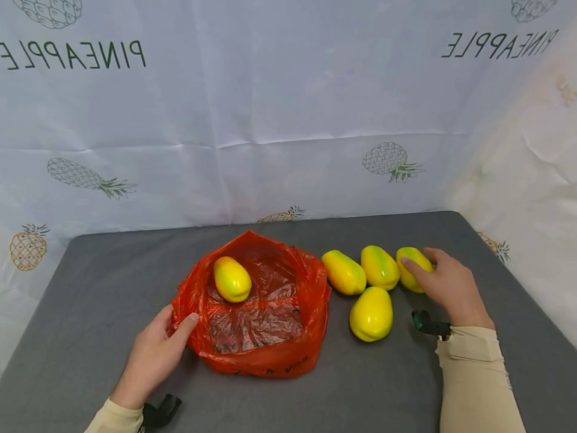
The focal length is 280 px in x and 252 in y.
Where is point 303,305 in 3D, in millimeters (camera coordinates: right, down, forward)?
(27, 190, 537)

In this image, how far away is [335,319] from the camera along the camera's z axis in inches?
21.15

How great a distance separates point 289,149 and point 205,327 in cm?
40.8

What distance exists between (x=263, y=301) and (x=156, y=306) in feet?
0.722

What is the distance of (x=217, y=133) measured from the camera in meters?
0.462

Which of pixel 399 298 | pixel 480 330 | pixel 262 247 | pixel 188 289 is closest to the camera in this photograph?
pixel 480 330

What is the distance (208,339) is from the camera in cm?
49.1

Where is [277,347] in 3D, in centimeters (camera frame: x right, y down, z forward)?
(-1.7, 22.1, 42.2)

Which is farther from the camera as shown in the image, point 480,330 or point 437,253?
point 437,253

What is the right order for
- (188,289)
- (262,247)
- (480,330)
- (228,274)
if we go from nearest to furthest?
(480,330) < (188,289) < (228,274) < (262,247)

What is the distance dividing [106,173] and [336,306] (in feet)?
1.749

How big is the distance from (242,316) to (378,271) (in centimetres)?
28.2

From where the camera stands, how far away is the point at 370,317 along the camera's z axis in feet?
1.642

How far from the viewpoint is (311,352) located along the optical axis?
1.519 ft

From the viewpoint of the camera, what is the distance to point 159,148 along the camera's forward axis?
478mm

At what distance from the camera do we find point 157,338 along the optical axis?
0.387m

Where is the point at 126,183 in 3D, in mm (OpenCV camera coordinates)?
(-330, -75, 532)

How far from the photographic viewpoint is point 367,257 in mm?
598

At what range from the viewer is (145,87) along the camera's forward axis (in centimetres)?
38.7

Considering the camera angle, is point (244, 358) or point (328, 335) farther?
point (328, 335)

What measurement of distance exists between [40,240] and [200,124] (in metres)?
0.533

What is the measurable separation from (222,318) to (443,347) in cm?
37.1

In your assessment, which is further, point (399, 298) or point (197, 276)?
point (399, 298)
